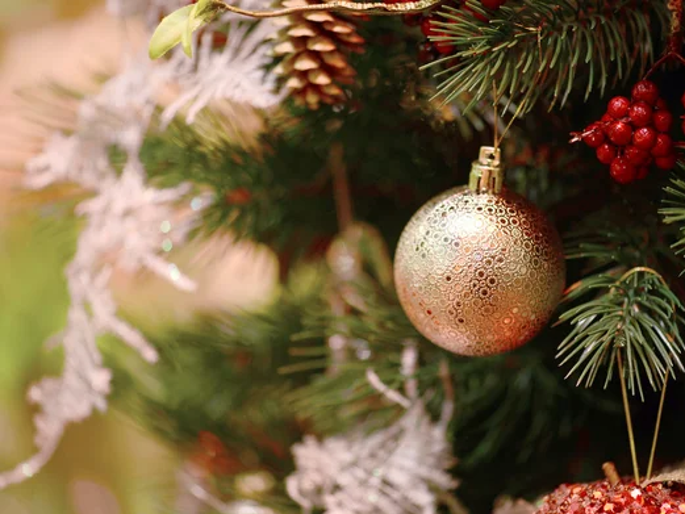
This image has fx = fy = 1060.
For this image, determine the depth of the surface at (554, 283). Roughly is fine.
0.37 meters
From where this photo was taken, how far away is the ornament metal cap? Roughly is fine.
0.38 meters
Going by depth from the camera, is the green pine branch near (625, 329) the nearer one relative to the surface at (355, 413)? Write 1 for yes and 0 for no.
1
